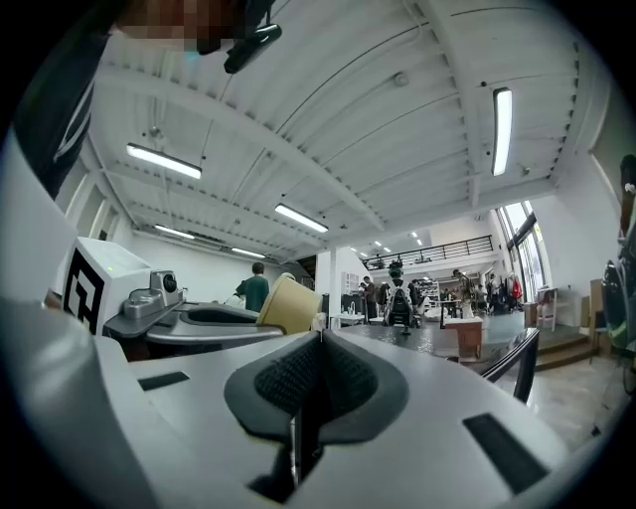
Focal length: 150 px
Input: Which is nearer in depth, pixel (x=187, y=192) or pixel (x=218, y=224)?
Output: pixel (x=187, y=192)
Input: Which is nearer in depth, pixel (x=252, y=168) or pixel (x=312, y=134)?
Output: pixel (x=312, y=134)
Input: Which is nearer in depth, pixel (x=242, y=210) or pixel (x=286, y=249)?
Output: pixel (x=242, y=210)
